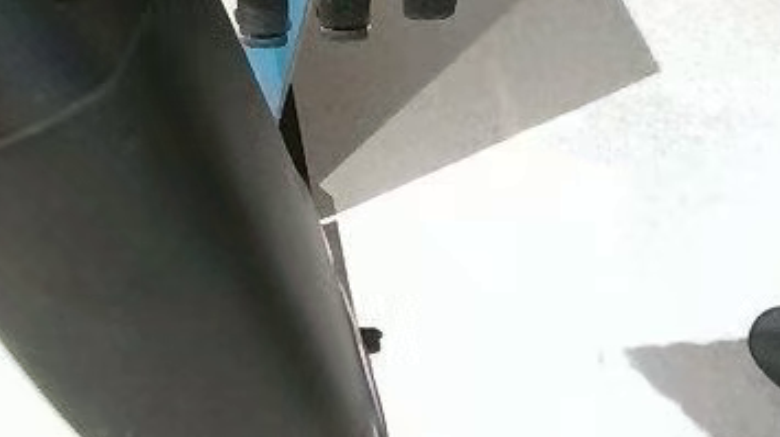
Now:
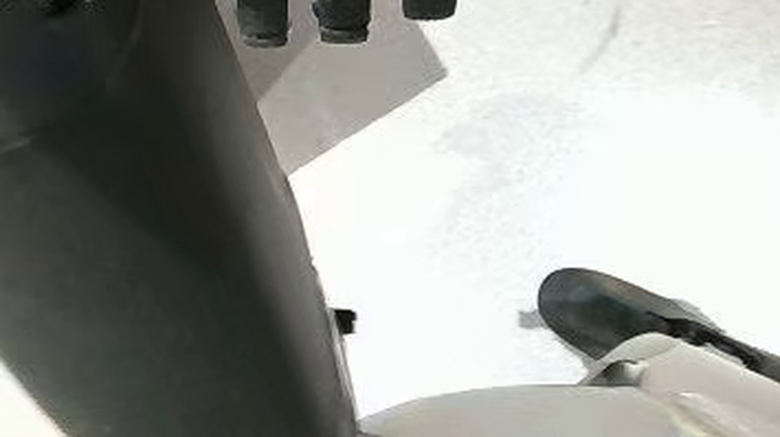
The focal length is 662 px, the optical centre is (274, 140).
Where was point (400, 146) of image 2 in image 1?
[593, 144]
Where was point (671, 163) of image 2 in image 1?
out of view
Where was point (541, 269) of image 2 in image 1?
[759, 304]
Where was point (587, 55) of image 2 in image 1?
out of view
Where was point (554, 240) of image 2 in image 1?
[778, 271]
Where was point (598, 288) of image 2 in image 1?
out of view
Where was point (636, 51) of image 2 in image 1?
out of view
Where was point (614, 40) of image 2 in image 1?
out of view
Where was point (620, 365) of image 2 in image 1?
out of view
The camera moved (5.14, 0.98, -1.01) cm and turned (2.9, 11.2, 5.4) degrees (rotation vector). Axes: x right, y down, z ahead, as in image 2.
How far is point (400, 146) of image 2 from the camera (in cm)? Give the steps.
Same point in image 1: (593, 144)
Lens distortion: small
With the camera's turn undone = (593, 144) rotated by (-2.9, -11.2, -5.4) degrees = (446, 154)
Disparity in x = 446 - 400 = 46 px
Pixels from centre = 446 - 274 = 172 px
Depth = (focal length * move right - pixels from centre * move ahead) / disparity = (662 * 5.14 - 172 * (-1.01)) / 46 = (3402.68 - (-173.72)) / 46 = 3576.4 / 46 = 77.7 cm
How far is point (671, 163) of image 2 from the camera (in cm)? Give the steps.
Same point in image 1: out of view, so can't triangulate
Estimated depth ~ 60.6 cm
